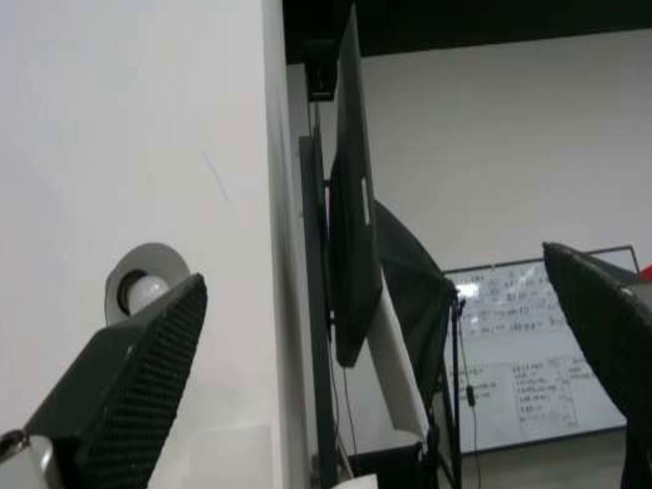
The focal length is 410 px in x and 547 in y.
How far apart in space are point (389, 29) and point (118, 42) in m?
2.76

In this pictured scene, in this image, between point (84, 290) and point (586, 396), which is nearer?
point (84, 290)

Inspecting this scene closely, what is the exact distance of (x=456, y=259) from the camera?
2.90 metres

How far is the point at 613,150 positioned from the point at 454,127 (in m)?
1.28

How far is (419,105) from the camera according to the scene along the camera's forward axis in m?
3.28

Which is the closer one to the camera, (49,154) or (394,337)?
(49,154)

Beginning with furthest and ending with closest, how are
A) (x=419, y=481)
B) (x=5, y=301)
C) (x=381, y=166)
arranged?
(x=381, y=166)
(x=419, y=481)
(x=5, y=301)

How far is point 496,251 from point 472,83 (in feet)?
3.70

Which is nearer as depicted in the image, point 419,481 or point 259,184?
point 259,184

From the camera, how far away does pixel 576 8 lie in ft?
11.03

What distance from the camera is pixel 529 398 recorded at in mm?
2506

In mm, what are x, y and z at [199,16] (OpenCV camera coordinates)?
(-321, -437, 1040)

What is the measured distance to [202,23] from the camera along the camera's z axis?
1.03 meters

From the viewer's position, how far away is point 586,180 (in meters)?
3.07

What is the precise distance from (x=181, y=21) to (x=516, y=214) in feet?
8.77

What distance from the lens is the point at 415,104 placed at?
328.8 centimetres

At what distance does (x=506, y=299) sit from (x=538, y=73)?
1634 millimetres

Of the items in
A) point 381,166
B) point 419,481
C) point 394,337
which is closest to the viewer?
point 394,337

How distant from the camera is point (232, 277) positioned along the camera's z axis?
866 mm

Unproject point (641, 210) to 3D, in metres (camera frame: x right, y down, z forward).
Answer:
(2.407, -0.196, 2.990)

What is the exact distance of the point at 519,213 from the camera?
299.3 cm

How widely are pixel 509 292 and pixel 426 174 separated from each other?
895 millimetres

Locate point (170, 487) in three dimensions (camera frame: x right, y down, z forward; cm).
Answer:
(-28.7, 33.9, 76.2)
